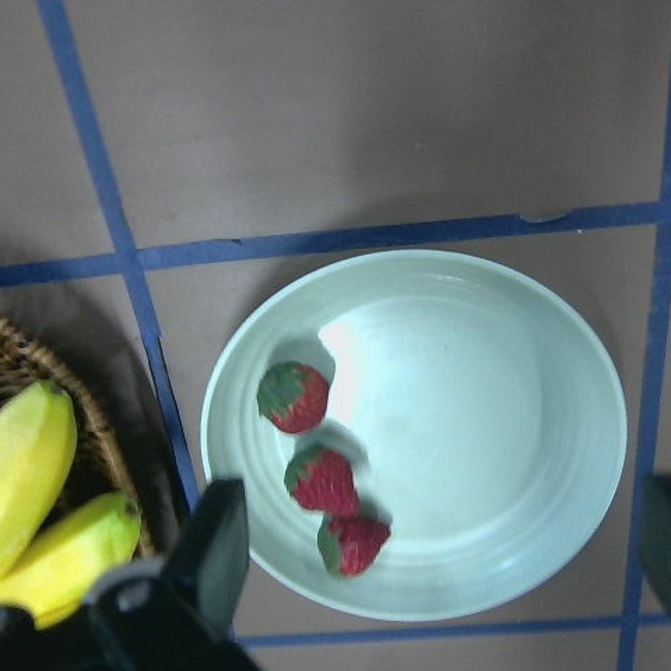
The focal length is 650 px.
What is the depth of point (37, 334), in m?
0.305
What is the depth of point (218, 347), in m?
0.309
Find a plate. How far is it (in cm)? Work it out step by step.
Pixel: (477, 404)
Edge pixels: (201, 435), (625, 435)
Apparent size = 625 - 201 = 424 px
Actual size: about 19.4 cm
Depth = focal length * actual size / apparent size = 650 * 19.4 / 424 = 29.7 cm
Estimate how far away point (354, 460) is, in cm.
32.7
